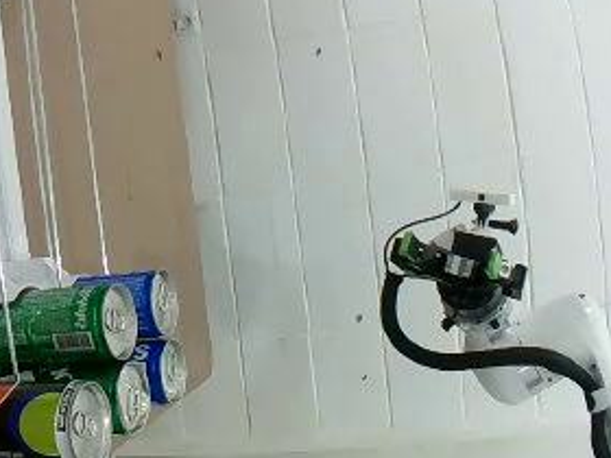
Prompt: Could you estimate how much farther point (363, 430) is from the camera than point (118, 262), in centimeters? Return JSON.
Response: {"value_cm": 113}

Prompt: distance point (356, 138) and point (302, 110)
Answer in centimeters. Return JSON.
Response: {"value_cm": 16}

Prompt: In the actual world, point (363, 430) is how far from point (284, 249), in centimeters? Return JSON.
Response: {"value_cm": 50}

